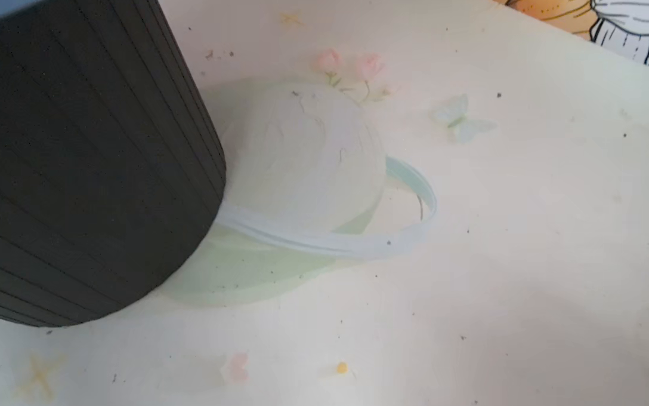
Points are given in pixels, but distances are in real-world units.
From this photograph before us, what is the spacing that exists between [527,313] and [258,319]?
159mm

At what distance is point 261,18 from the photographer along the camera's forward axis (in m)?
0.410

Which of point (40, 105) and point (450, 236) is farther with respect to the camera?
point (450, 236)

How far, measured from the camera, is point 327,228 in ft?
0.880

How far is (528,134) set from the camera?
27.8 cm

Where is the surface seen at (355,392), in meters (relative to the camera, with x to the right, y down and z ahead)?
(0.017, 0.096, 0.206)

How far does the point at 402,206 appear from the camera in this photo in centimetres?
26.6

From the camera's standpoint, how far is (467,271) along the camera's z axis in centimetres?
23.1

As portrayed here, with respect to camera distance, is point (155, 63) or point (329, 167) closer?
point (155, 63)

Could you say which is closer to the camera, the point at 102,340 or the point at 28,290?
the point at 28,290

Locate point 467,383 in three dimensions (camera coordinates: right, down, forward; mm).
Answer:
(77, 90, 196)

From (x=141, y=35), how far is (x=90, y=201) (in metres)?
0.075

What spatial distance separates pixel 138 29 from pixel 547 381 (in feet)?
0.835

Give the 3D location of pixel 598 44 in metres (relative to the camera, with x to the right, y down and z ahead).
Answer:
(0.220, -0.117, 0.310)

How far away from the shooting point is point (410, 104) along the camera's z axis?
0.315 meters

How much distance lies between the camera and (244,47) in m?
0.390

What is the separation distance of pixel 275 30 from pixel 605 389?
1.204 feet

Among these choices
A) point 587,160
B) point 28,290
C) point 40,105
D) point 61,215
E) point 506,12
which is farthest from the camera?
point 506,12

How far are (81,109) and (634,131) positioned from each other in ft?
1.055

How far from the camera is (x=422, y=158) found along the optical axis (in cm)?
28.5

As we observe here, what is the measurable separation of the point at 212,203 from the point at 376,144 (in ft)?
0.395

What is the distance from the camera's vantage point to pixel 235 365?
0.230 meters

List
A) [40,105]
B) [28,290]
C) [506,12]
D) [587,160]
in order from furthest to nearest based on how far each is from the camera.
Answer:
[506,12]
[587,160]
[28,290]
[40,105]
